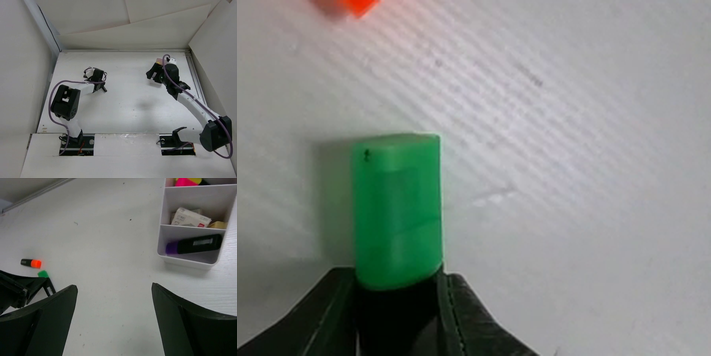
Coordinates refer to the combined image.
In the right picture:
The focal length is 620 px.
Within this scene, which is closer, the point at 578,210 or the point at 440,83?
the point at 440,83

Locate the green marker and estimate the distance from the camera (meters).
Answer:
[395, 215], 0.135 meters

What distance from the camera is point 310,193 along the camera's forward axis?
5.78 inches

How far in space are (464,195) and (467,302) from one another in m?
0.051

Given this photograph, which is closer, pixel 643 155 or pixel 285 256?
pixel 285 256

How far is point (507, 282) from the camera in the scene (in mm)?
173

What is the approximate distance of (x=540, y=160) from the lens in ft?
0.565

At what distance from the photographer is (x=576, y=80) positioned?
173mm

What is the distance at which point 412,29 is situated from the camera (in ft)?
0.499

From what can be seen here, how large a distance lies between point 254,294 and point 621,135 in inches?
4.30

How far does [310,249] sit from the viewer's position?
14.9 centimetres

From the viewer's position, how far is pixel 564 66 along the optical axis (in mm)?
171

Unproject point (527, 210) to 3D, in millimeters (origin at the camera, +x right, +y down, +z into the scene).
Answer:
(15, 9, 173)

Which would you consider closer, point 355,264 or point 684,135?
point 355,264

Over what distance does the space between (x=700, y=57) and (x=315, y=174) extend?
0.118m

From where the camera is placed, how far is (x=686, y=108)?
0.191 meters

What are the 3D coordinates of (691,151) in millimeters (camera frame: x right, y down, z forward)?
(65, -8, 194)

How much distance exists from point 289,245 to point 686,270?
12.4 centimetres
